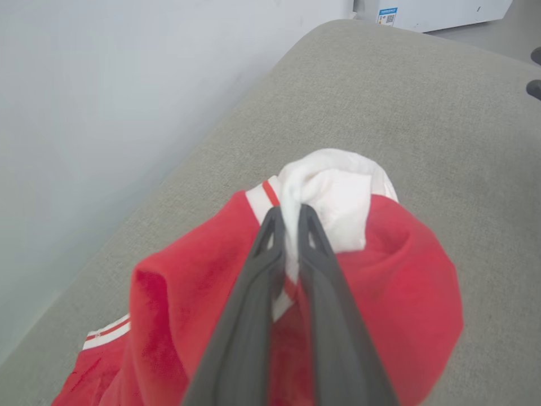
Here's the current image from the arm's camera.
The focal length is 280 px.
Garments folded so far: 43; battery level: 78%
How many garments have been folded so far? 43 garments
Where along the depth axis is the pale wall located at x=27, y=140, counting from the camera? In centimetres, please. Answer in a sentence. It's about 35.5 cm away.
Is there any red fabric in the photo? Yes, there is.
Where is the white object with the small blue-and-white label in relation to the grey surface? It is at the far edge of the grey surface, near the top of the photo.
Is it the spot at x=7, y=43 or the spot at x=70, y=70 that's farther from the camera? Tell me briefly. the spot at x=70, y=70
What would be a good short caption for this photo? Gripper over a red and white garment
